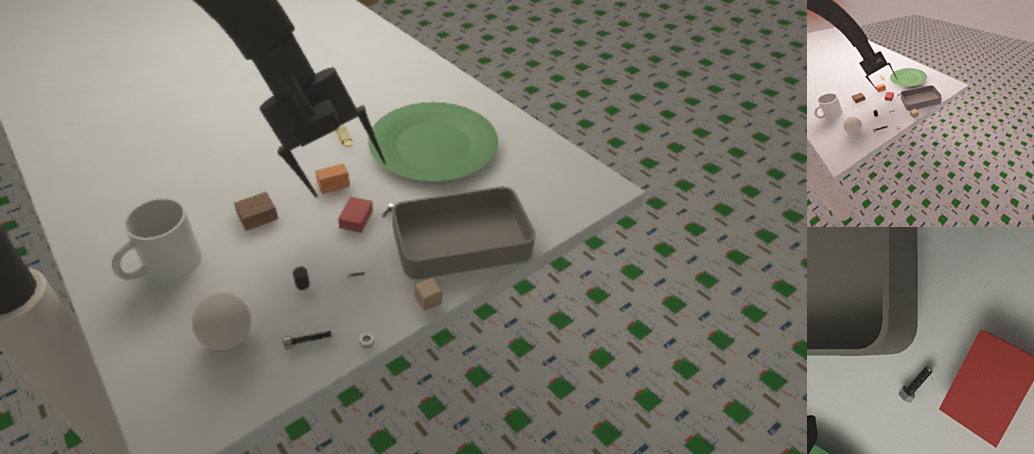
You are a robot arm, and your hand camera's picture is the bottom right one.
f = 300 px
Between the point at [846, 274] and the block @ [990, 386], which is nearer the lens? The block @ [990, 386]
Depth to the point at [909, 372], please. 19.3 centimeters
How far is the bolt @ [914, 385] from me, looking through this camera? 18.4 centimeters
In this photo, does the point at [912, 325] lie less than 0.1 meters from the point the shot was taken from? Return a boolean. False
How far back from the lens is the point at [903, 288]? 17.3 centimeters
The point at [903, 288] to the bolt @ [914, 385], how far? 5.8 centimeters
